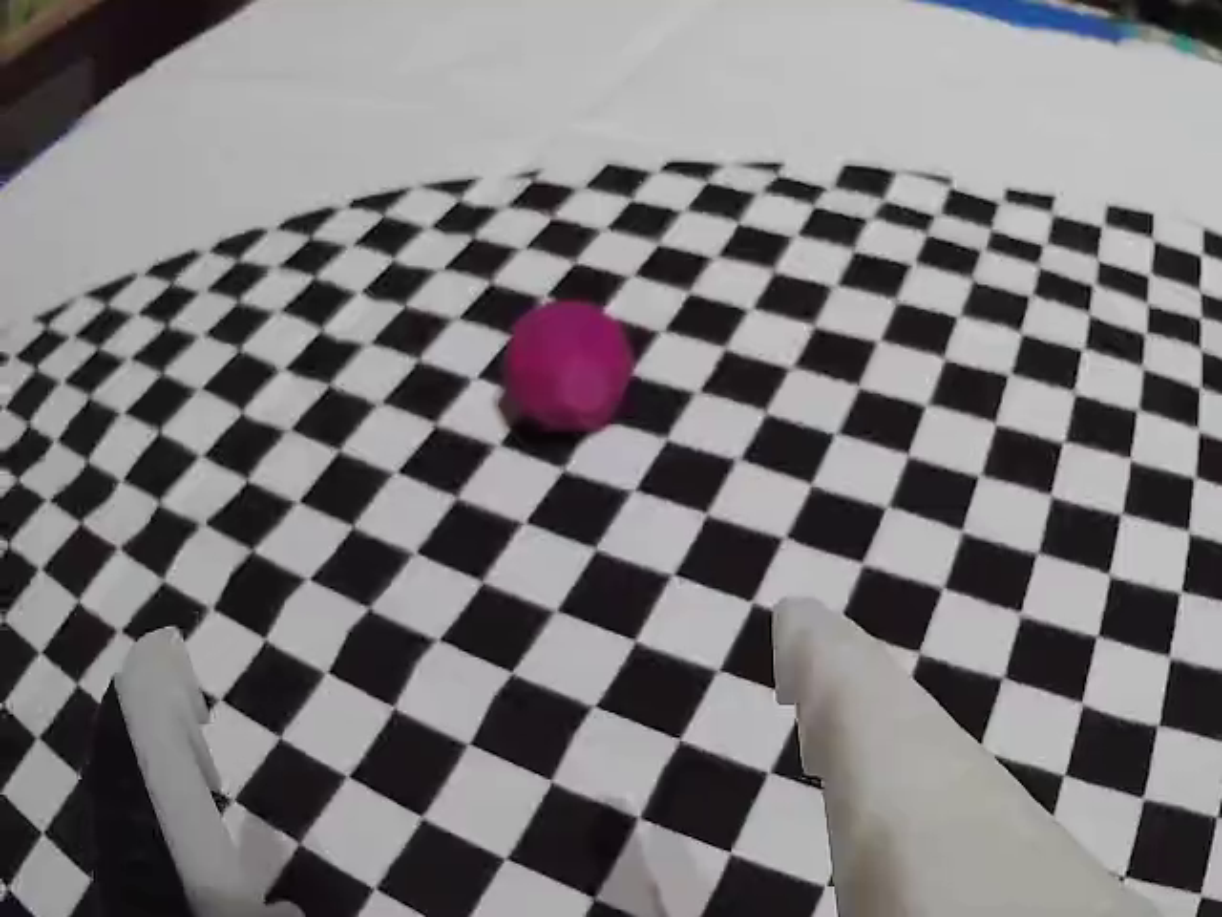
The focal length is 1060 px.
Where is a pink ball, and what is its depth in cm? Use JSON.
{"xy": [569, 358], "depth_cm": 26.0}
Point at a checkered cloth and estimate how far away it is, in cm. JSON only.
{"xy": [923, 405], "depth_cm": 28.3}
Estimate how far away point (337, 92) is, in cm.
44.0
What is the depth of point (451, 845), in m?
0.20
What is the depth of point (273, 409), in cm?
28.9
